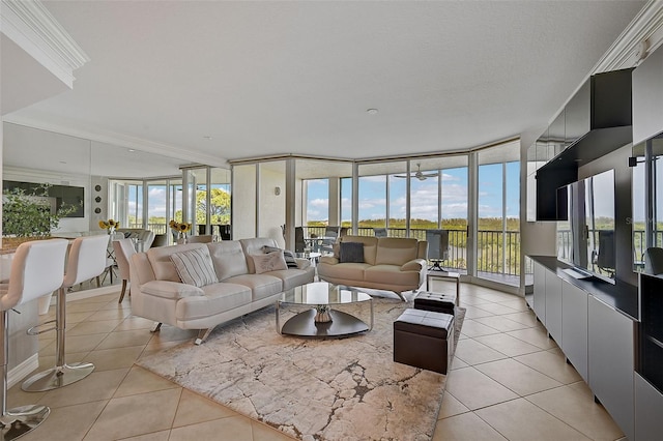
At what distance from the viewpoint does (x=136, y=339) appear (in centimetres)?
311

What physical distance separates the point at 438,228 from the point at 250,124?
4352 millimetres

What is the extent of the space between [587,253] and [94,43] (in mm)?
4312

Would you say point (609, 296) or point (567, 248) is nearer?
point (609, 296)

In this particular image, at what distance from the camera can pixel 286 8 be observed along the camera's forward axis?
76.0 inches

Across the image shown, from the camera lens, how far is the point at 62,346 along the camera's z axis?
238cm

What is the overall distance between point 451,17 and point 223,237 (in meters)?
6.51

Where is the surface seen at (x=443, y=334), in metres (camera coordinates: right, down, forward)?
(0.86, 0.88, 2.34)

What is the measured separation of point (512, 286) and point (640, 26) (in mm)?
3987

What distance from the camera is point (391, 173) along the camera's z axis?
23.7 feet

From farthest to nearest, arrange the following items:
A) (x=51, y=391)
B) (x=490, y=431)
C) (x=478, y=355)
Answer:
(x=478, y=355)
(x=51, y=391)
(x=490, y=431)

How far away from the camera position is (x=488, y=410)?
1976 millimetres

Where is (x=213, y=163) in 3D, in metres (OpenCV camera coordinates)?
(-2.67, -1.30, 6.93)

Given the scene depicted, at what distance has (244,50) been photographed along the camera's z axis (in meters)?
2.42

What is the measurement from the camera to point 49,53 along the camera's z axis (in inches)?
84.8

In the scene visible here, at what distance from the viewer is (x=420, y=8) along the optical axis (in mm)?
1925

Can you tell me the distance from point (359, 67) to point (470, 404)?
2.76 m

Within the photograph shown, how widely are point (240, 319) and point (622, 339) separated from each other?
3.41m

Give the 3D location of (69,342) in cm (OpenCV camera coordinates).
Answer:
(-258, 120, 302)

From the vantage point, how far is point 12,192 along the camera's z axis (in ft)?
12.7

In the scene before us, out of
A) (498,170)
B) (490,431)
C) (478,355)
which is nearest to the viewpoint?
(490,431)

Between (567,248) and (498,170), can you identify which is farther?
(498,170)

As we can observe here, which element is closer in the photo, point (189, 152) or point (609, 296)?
point (609, 296)
